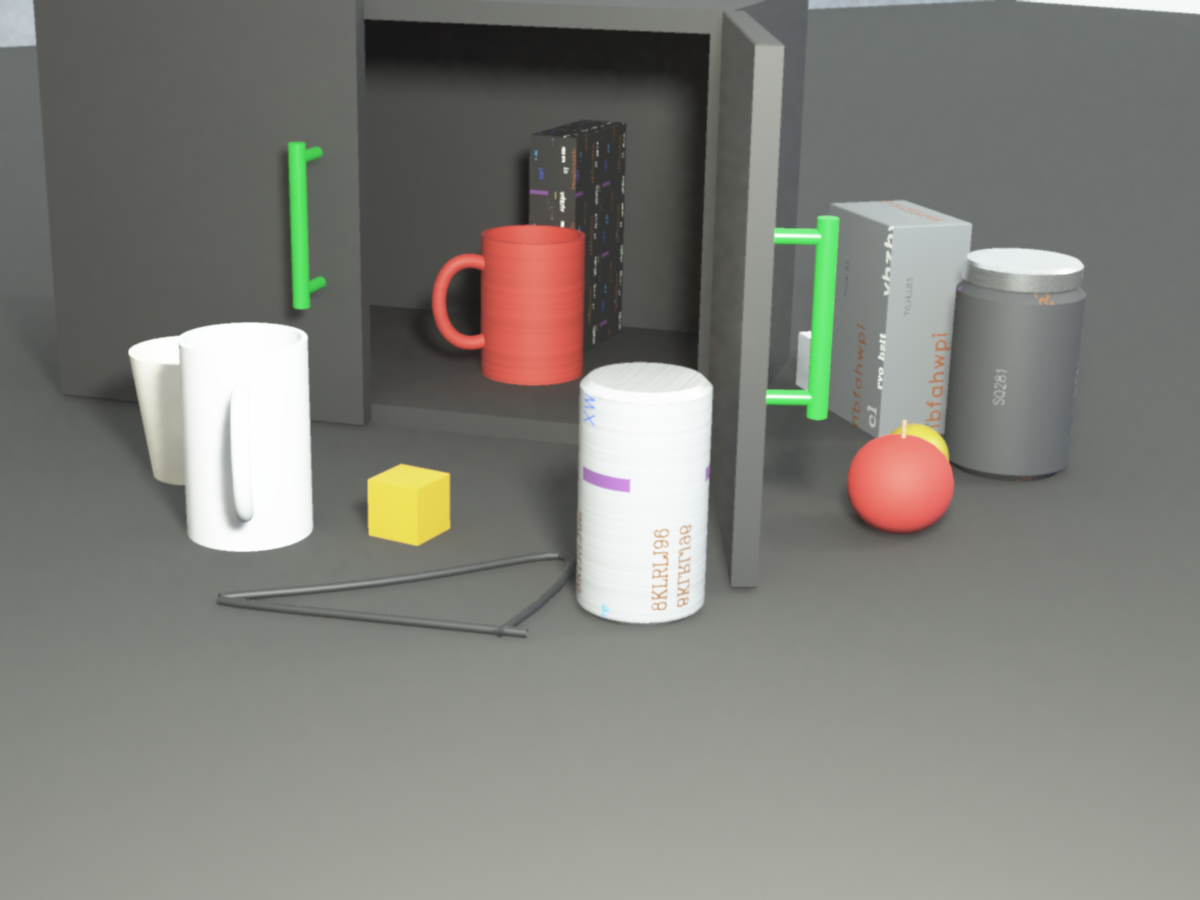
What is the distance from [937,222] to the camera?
3.918 ft

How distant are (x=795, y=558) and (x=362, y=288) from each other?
14.45 inches

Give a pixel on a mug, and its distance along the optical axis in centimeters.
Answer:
[246,435], 94.3 centimeters

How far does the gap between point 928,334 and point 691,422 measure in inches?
14.92

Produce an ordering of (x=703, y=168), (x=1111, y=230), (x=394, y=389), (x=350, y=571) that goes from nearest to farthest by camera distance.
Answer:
(x=350, y=571), (x=394, y=389), (x=703, y=168), (x=1111, y=230)

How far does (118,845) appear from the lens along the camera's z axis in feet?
2.27

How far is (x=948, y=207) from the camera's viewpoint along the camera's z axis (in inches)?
83.23

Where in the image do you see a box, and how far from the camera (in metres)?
[588, 206], 1.340 metres

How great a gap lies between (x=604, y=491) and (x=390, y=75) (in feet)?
2.20

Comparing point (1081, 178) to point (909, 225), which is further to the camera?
point (1081, 178)

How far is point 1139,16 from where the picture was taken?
542.3cm

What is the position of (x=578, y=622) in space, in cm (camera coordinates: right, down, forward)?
(-1.1, 8.7, 91.0)

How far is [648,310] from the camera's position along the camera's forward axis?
4.750ft

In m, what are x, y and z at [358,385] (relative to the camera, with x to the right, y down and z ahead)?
(-0.162, -0.043, 1.211)

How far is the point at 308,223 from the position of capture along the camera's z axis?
3.894 feet

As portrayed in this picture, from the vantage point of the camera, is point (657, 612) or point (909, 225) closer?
point (657, 612)

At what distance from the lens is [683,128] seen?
1398 mm

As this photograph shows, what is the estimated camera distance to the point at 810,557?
1005 mm

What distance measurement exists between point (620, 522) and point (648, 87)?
600 mm
